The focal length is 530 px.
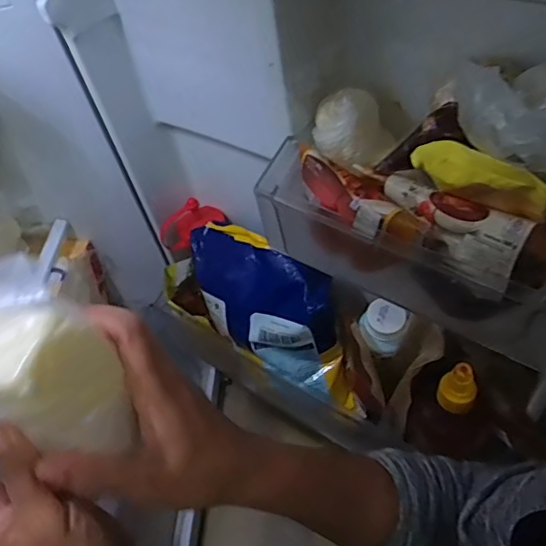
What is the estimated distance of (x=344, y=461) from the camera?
387 mm

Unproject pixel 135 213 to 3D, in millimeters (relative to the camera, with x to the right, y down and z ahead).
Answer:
(-185, -80, 706)

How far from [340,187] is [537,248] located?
4.51 inches

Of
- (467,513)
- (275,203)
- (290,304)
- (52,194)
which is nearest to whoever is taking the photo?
(275,203)

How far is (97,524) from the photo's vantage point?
0.297m

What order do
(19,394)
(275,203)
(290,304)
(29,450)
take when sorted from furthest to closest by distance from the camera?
(290,304)
(275,203)
(29,450)
(19,394)

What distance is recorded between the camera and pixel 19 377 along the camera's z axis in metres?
0.263

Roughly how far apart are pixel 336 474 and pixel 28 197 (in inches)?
20.53

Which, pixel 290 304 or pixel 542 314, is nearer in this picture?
pixel 542 314

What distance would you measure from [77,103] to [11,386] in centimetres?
40.2

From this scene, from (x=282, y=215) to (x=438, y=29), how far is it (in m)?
0.140

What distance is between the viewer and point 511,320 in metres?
0.285

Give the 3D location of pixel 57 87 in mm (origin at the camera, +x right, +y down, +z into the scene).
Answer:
(-228, -196, 559)

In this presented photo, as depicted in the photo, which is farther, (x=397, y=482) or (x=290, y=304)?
(x=290, y=304)

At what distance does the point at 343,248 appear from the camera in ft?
1.092

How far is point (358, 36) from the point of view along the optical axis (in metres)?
0.334

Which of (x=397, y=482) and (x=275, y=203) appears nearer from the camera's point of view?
(x=275, y=203)

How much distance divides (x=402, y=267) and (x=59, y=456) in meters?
0.223

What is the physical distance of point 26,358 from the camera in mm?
269

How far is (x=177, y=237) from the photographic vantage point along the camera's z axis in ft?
2.121

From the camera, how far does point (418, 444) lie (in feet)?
1.704

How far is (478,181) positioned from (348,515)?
254mm

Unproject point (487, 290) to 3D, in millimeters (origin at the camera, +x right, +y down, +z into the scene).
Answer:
(115, 9, 282)
